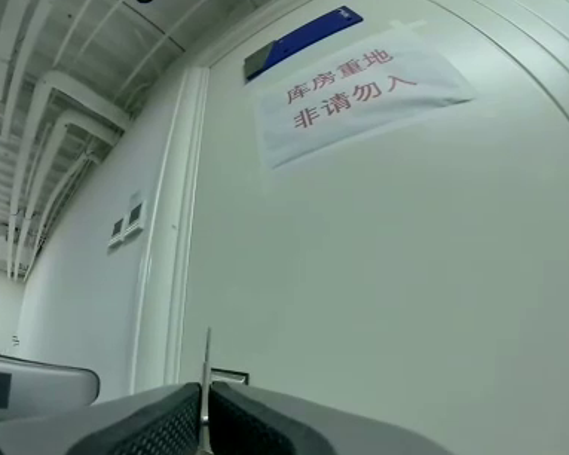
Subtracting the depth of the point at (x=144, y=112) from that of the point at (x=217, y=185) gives -53.5 centimeters.
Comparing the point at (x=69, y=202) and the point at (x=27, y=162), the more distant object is the point at (x=69, y=202).
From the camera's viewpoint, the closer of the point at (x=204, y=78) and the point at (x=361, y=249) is the point at (x=361, y=249).
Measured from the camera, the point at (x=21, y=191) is 106.1 centimeters away.
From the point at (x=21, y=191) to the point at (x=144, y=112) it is 145.6 centimeters.
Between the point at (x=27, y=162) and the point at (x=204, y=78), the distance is 144.1 centimeters.
